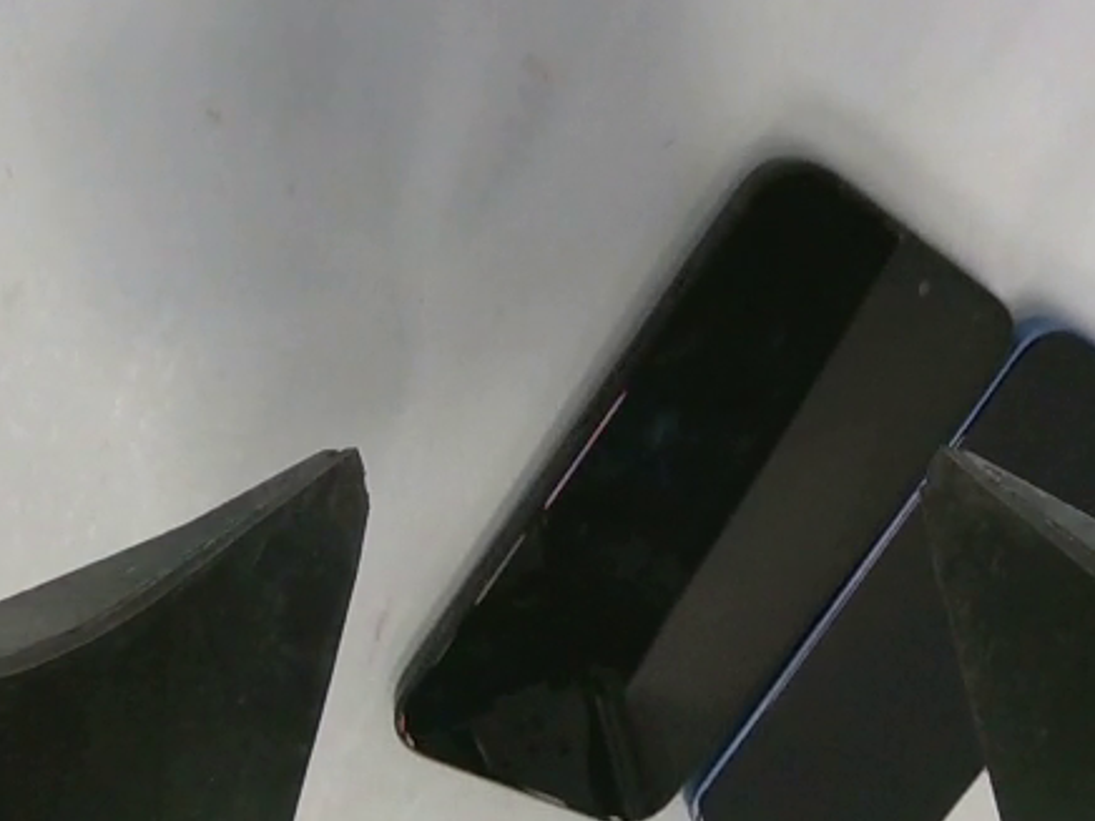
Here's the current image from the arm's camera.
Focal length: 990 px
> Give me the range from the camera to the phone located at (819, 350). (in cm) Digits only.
19.9
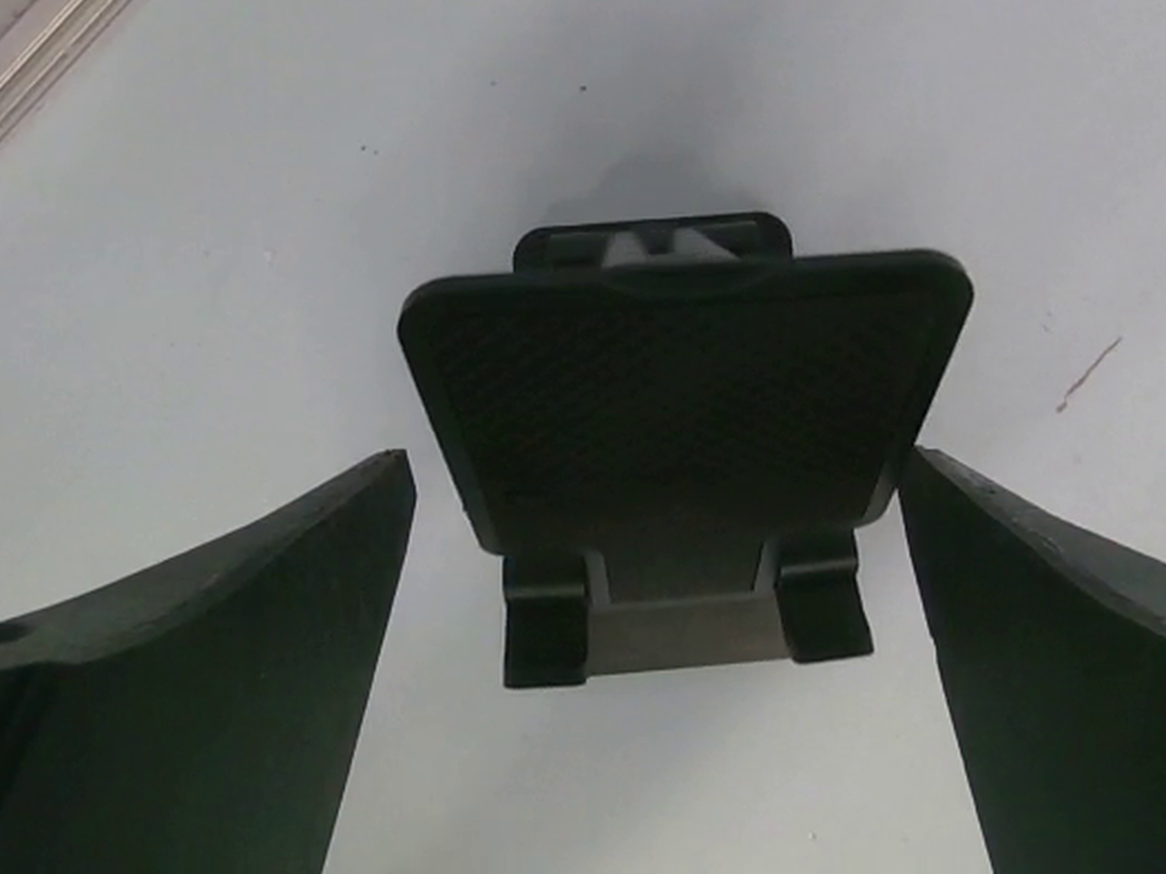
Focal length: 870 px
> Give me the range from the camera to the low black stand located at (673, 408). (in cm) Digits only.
11.6
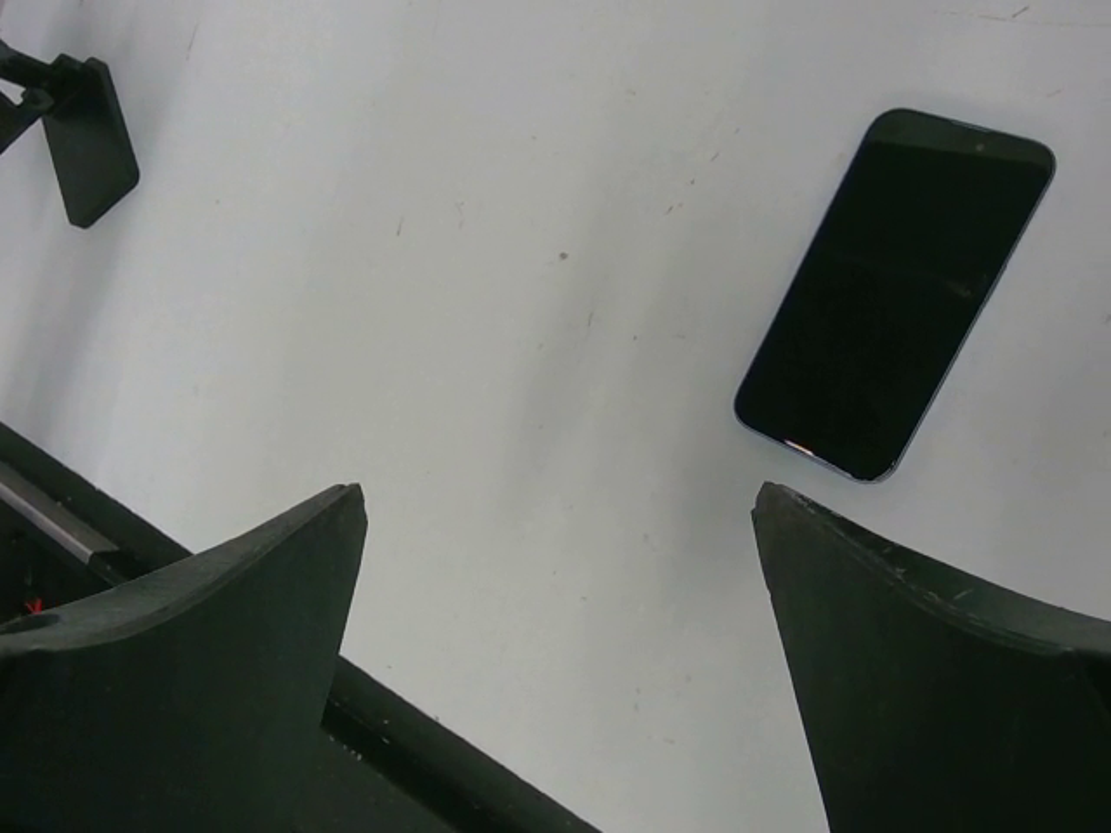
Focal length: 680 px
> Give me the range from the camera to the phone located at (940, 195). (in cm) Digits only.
26.9
